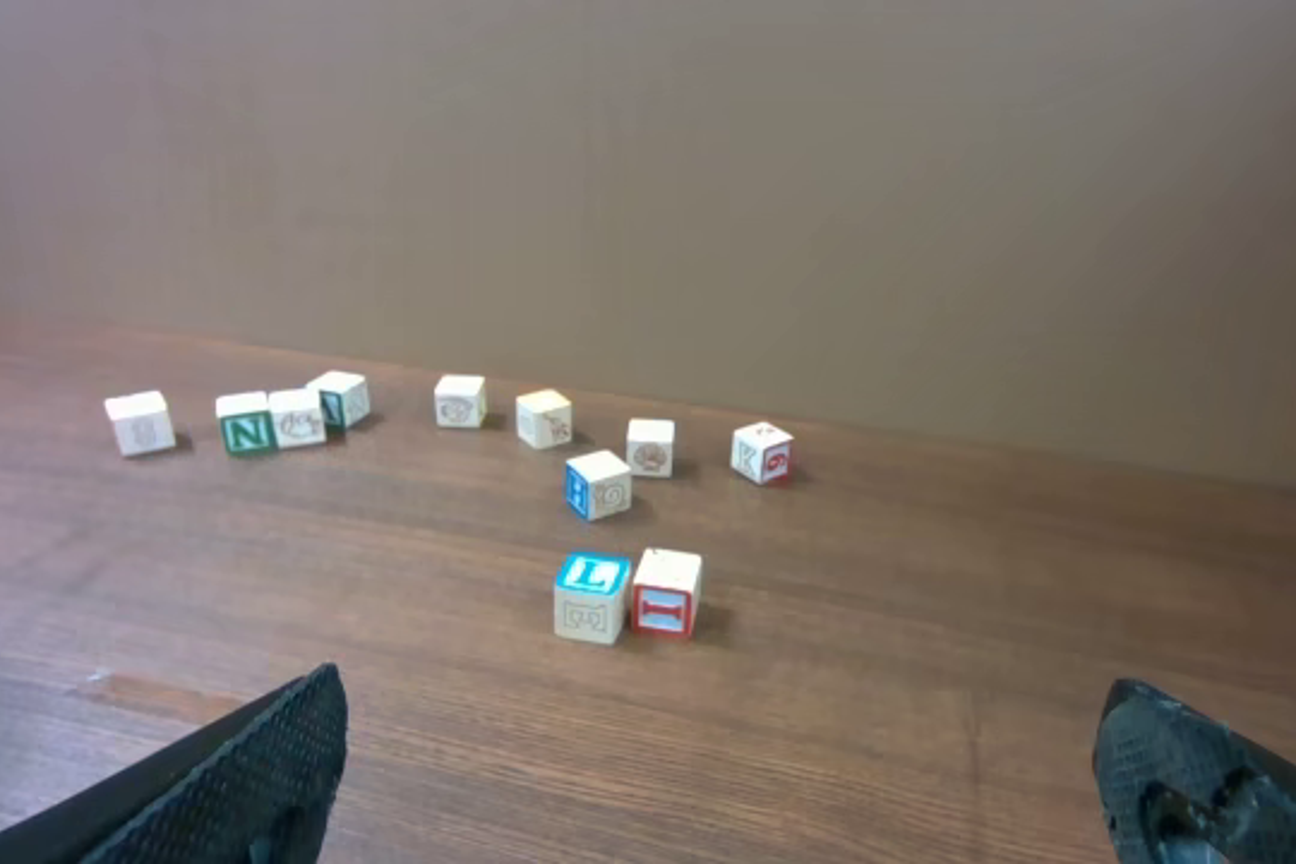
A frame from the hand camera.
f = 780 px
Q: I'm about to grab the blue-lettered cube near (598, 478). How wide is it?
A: 4.0 cm
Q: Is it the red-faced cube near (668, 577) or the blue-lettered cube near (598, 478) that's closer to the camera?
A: The red-faced cube
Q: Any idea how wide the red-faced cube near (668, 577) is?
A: 3.4 cm
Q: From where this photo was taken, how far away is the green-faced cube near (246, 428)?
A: 51.0 cm
